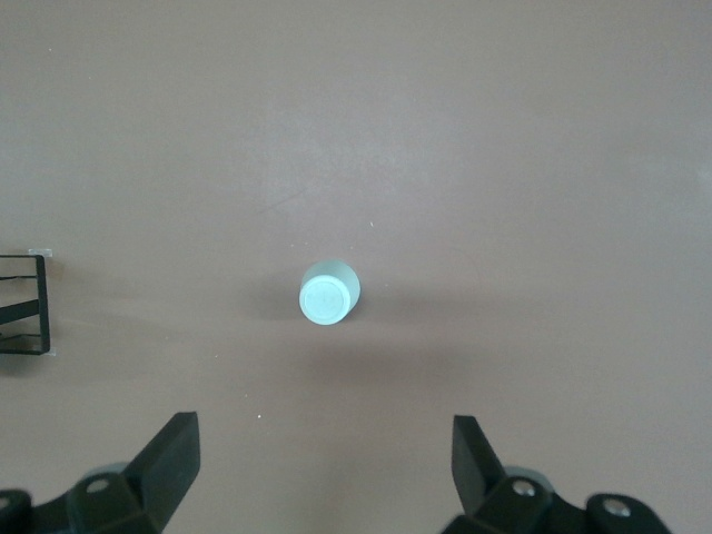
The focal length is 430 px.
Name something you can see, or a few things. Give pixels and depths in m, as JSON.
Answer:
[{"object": "pale mint-green plastic tumbler", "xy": [328, 294], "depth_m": 0.478}]

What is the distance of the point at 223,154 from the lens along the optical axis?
54.1 centimetres

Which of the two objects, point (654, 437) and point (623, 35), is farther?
point (654, 437)

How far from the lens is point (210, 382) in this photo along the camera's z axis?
1.895 ft

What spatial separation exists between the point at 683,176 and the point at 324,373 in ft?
1.72

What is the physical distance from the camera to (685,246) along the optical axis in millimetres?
549

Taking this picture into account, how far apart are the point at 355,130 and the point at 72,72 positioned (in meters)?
0.36

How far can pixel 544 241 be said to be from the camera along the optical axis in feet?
1.81

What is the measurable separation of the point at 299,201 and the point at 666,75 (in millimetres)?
479

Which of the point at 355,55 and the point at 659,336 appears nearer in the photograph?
the point at 355,55

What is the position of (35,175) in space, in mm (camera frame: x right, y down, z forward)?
(-415, -120, 547)

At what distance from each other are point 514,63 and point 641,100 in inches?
6.48

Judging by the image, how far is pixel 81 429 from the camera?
0.59 metres

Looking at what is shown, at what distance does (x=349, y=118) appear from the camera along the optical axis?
1.753 feet

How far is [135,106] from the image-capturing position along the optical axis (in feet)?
1.76

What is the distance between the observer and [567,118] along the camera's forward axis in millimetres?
531

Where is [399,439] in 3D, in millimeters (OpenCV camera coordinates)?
(56, 233, 584)
